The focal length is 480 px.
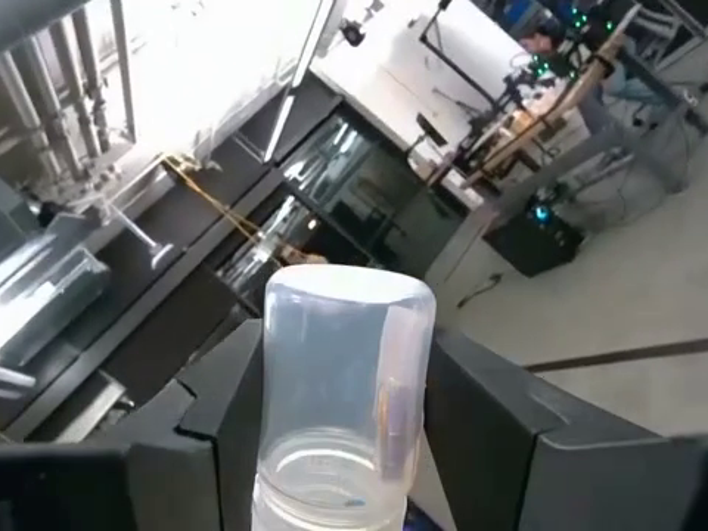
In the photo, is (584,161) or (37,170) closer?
(37,170)

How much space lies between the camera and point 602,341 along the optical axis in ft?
8.21

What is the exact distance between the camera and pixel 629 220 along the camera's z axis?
10.418ft

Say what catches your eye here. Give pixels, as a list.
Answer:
- clear bottle [341,398]

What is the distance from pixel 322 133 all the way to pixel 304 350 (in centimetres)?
522.6

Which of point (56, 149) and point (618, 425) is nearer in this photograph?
point (618, 425)

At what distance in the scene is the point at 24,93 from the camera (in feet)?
7.41

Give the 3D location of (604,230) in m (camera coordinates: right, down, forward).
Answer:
(1.631, -0.230, 3.324)

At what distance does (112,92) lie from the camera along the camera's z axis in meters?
2.93

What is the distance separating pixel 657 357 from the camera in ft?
7.00

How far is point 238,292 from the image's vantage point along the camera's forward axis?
4.61m

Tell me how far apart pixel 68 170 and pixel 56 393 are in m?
2.20

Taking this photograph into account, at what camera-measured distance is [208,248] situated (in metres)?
4.59

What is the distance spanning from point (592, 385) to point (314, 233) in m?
3.09

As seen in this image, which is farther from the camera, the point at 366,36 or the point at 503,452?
the point at 366,36

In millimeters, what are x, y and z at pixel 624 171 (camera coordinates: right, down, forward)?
(1785, -625, 3364)

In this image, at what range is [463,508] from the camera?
0.275 ft

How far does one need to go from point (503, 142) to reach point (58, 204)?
3064 millimetres
